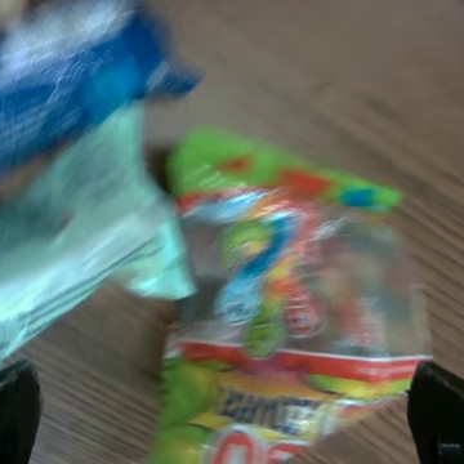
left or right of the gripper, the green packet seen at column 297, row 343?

right

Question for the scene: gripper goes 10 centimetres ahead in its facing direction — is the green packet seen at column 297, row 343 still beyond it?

no

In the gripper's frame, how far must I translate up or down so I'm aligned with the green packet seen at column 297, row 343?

down by 4.5 centimetres

